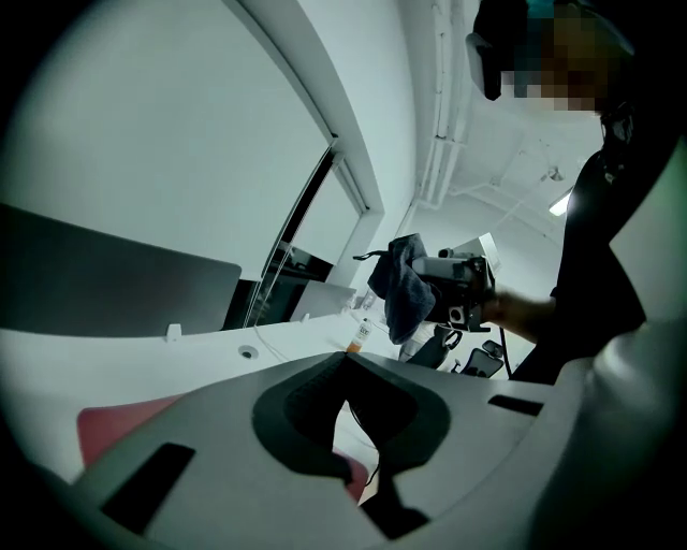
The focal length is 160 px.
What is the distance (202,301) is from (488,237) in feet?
2.058

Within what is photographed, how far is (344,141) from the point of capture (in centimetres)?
68.5

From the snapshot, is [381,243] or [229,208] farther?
[381,243]

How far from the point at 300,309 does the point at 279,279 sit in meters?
0.313

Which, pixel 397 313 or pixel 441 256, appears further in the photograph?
pixel 441 256

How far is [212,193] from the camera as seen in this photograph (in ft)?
1.255

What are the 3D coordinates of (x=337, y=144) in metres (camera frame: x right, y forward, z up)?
(-0.025, 0.726, 0.695)

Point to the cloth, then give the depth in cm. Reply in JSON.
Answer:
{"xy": [404, 285], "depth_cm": 16.6}

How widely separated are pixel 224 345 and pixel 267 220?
1.594ft

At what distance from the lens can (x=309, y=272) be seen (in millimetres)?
1300

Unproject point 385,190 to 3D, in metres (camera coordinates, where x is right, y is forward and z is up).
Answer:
(0.334, 1.143, 0.649)

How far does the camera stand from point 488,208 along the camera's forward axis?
2.049 meters

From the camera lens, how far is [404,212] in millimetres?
2098

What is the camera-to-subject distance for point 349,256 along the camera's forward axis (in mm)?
1417

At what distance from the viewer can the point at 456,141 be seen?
105.7cm

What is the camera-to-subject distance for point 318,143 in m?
0.616

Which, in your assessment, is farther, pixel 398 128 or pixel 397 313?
pixel 398 128

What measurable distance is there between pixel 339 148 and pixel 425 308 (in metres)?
0.944
